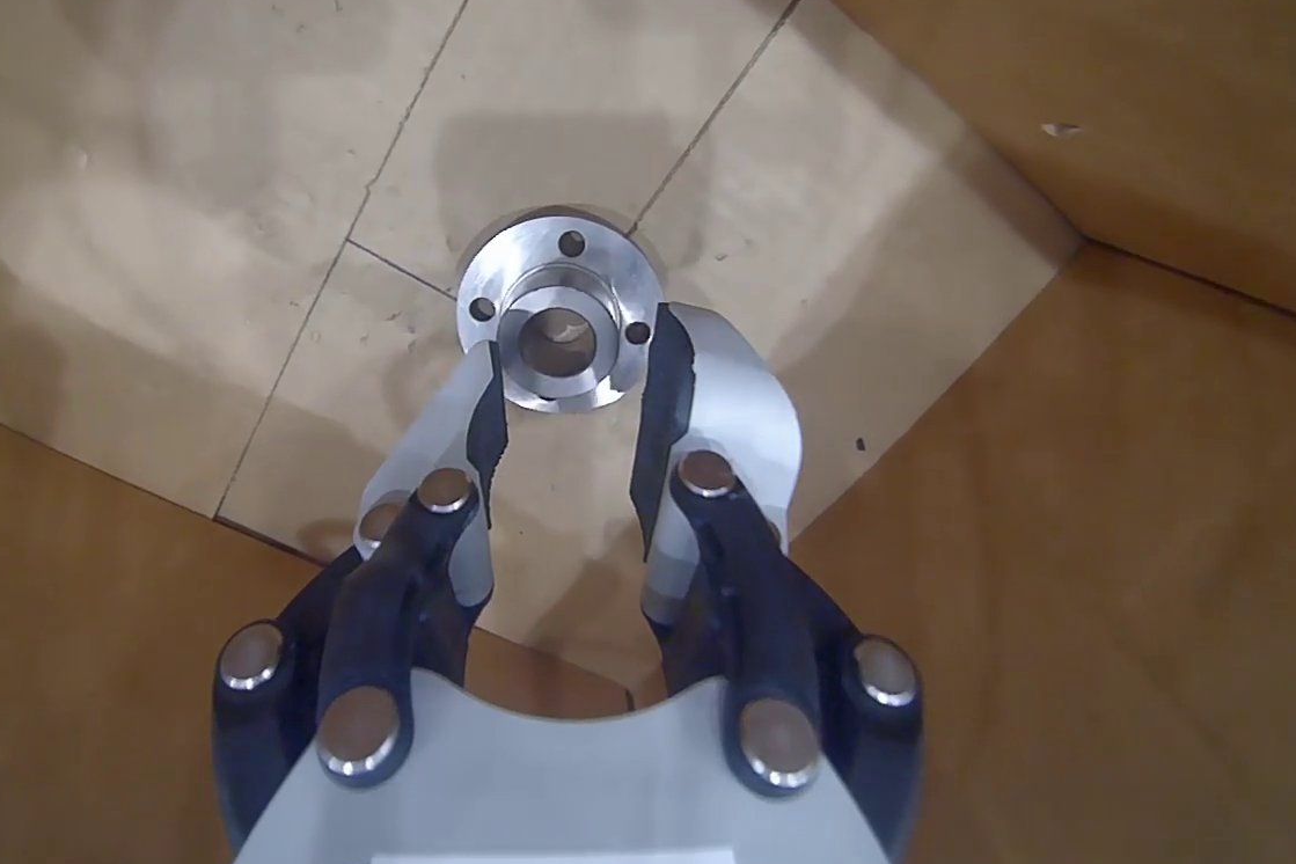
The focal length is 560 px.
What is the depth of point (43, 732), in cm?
11.0
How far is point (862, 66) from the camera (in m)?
0.13
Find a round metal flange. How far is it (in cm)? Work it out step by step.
Location: (569, 297)
Edge pixels: (534, 408), (577, 215)
Span in the image = √((577 - 534)² + (408 - 215)²) = 198 px
Real span ≈ 5.3 cm
Distance from the camera = focal length × real span / span in the image = 560 × 5.3 / 198 = 15.0 cm
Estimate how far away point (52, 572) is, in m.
0.13
